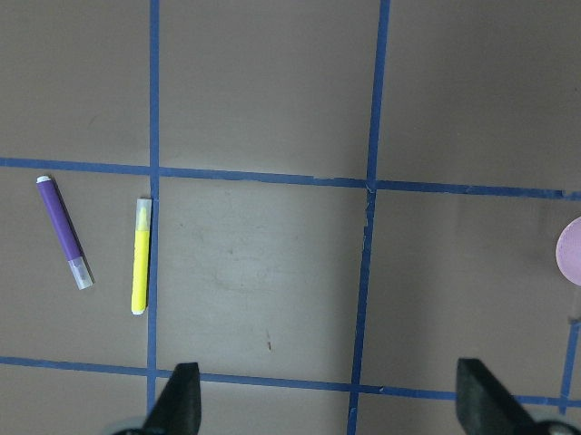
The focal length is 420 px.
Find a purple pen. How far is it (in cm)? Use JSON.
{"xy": [45, 185], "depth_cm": 46.6}
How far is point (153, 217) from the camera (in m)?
0.476
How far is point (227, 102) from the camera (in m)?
0.455
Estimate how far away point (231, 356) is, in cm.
49.6
